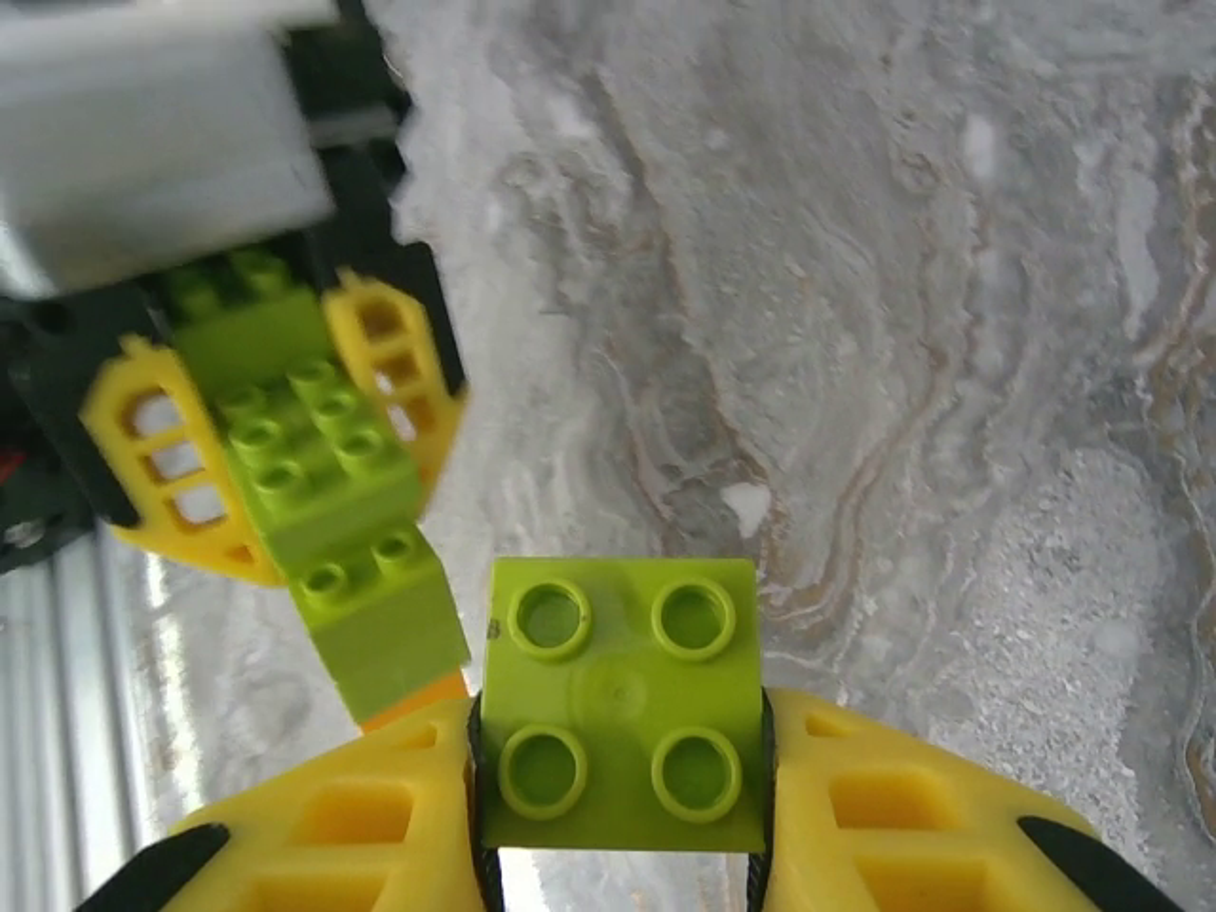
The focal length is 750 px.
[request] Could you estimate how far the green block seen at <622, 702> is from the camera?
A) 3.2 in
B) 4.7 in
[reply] A
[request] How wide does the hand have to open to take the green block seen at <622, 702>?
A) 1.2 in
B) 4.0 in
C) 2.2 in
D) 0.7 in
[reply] A
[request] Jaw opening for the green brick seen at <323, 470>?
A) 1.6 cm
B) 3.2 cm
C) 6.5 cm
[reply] B
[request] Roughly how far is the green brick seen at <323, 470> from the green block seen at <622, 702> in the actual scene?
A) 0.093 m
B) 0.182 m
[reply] A
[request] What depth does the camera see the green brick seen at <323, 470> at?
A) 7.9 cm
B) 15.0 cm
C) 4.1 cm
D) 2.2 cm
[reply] B
